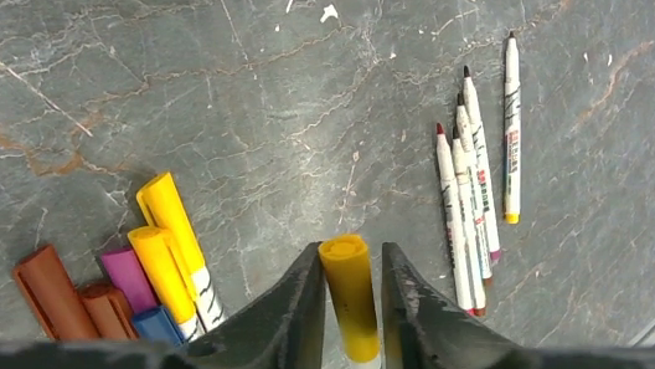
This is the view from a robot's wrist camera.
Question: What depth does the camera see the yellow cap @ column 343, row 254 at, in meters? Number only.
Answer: 0.123

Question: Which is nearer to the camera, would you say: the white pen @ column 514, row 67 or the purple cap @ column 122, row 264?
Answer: purple cap

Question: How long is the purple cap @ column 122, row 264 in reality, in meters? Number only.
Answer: 0.026

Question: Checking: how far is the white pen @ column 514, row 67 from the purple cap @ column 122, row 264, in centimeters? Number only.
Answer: 26.9

